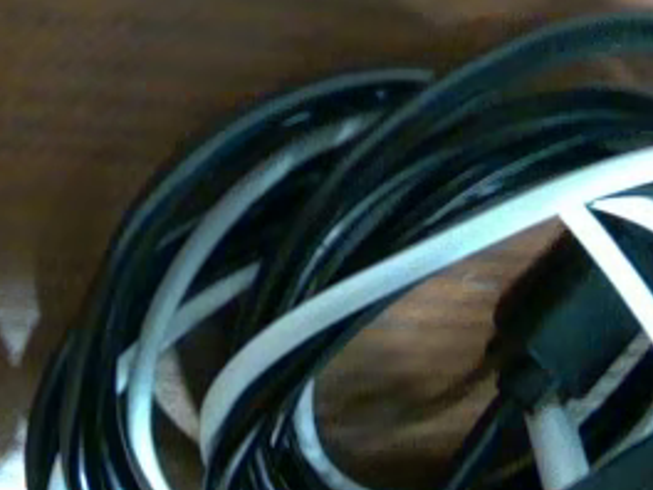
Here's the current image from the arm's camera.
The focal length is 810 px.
Camera-to-point (x=92, y=256) range?
The camera is separated from point (x=92, y=256) by 10 cm.
I need to know which of point (x=115, y=1) and point (x=453, y=13) is farther from the camera.
Of point (x=115, y=1) and point (x=453, y=13), the camera is farther from point (x=453, y=13).
Find the distance between point (x=115, y=1) and point (x=453, y=13).
Point (x=115, y=1) and point (x=453, y=13) are 4 cm apart.
Let me know the depth of point (x=134, y=28).
Looking through the camera, point (x=134, y=28) is about 9 cm away.
